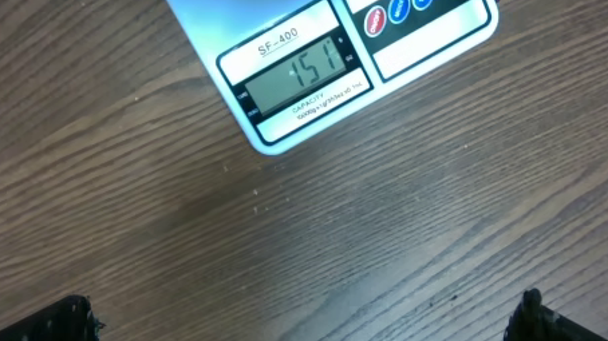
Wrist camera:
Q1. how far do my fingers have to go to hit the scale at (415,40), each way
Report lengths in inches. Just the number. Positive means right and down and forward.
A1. [+2.3, -1.2, +6.7]

